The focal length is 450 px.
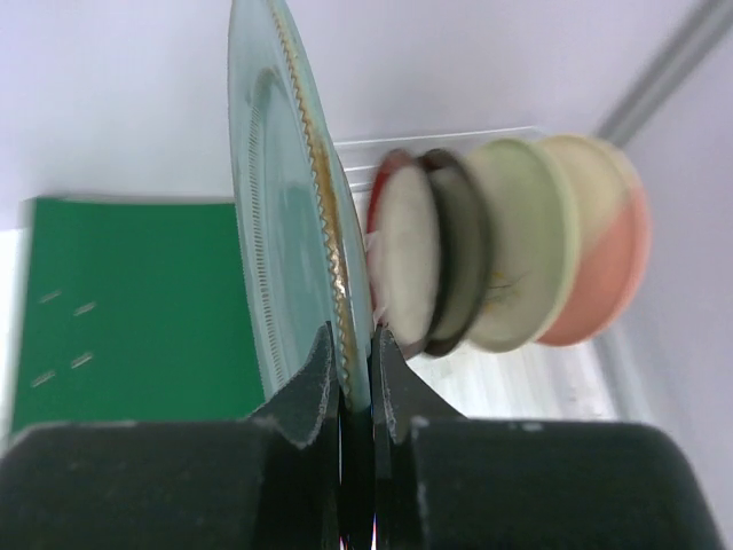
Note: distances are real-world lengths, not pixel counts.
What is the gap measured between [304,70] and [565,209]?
0.298 meters

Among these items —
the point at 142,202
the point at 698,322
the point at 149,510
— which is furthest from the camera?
the point at 142,202

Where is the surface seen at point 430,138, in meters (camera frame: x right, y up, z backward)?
(0.073, 0.154, -0.500)

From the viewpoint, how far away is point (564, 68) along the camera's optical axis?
1.433 feet

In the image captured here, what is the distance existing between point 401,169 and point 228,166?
20.0cm

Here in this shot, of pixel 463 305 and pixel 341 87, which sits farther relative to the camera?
pixel 341 87

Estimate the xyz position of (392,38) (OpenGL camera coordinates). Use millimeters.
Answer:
(23, 200, -375)

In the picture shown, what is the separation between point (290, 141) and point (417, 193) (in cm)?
24.3

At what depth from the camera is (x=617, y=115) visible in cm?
50.1

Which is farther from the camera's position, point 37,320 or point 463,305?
point 37,320

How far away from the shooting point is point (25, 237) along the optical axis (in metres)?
0.465

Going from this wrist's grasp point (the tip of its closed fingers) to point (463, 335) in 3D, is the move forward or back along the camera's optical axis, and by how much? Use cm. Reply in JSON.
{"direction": "forward", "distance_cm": 22.6}

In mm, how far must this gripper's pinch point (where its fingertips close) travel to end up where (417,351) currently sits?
275

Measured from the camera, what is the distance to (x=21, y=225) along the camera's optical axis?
0.543 metres

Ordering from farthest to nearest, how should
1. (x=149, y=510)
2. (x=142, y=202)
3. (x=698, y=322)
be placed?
(x=142, y=202) → (x=698, y=322) → (x=149, y=510)

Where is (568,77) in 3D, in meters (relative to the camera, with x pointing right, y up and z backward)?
(0.207, 0.201, -0.449)

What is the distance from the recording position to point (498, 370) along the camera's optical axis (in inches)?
20.13

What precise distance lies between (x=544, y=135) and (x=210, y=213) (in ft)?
1.356

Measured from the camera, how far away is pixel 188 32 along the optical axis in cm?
34.1

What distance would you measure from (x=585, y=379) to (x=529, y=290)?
0.619ft

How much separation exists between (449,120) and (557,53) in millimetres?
120

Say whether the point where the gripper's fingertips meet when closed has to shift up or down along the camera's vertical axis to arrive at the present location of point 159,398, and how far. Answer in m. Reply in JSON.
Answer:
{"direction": "down", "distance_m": 0.100}

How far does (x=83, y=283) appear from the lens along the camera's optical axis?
1.518 feet

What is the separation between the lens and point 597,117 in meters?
0.515

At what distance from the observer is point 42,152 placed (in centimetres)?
43.6

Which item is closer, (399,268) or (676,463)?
(676,463)

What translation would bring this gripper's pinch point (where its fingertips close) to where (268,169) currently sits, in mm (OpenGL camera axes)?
(-46, 74, -73)
